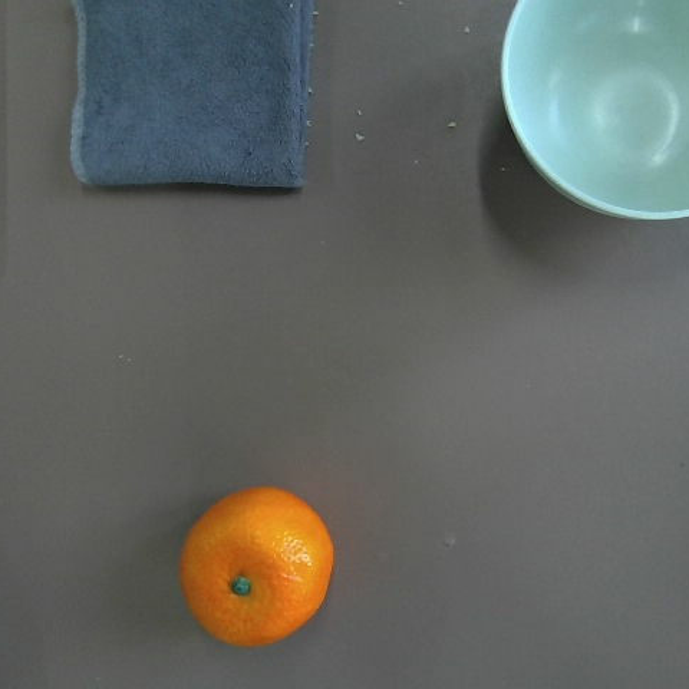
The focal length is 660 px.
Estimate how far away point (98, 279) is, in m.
0.366
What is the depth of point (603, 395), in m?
0.343
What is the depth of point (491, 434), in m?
0.347
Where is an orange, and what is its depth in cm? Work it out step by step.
Location: (257, 553)
Endpoints: (186, 601), (326, 531)
Size in pixels = √((326 - 186)² + (601 - 531)²) = 157 px
True size ≈ 7.2 cm
Depth = focal length · true size / size in pixels = 660 · 7.2 / 157 = 30.3 cm
